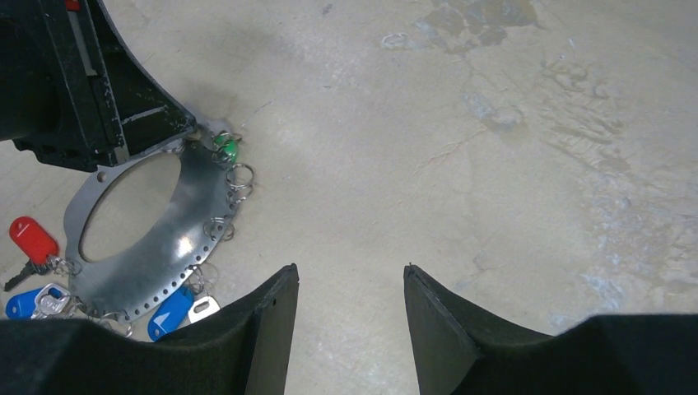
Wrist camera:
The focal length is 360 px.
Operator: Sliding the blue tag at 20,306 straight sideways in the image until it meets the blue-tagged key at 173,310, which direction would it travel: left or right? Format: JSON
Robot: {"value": "right"}
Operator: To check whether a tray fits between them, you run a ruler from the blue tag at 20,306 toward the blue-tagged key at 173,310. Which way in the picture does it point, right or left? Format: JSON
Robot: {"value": "right"}
